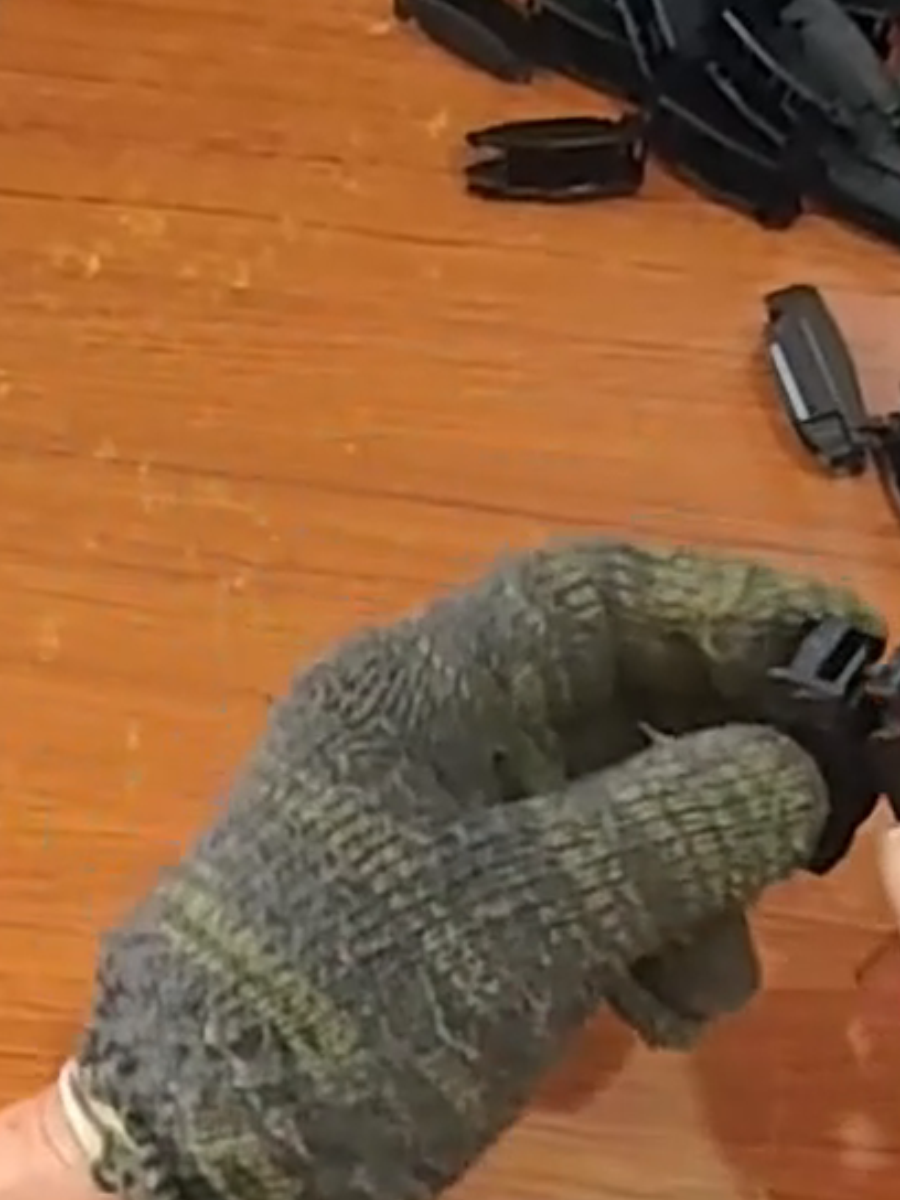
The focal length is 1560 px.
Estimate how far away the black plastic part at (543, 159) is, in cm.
43.3
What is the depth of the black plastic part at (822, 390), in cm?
39.6
